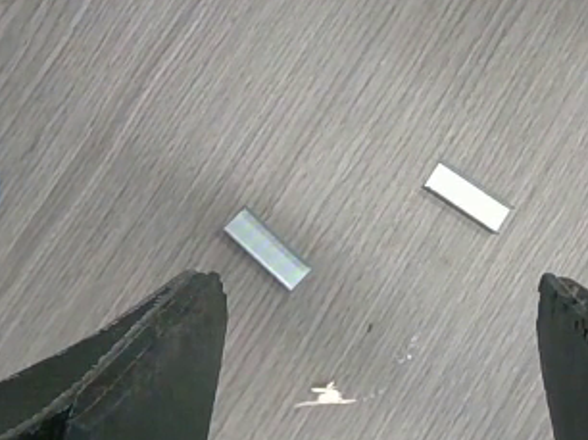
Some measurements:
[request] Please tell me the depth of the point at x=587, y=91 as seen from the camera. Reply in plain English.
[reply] The z-distance from the camera to the point at x=587, y=91 is 0.304 metres.
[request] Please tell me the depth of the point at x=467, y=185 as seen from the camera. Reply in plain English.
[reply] The z-distance from the camera to the point at x=467, y=185 is 0.301 metres.
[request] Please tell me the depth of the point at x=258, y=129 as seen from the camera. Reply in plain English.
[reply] The z-distance from the camera to the point at x=258, y=129 is 0.298 metres.
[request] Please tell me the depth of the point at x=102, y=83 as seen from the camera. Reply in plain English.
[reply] The z-distance from the camera to the point at x=102, y=83 is 0.294 metres.
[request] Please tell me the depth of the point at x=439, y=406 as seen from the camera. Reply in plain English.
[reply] The z-distance from the camera to the point at x=439, y=406 is 0.305 metres.
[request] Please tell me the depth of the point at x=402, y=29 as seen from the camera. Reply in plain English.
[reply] The z-distance from the camera to the point at x=402, y=29 is 0.299 metres.
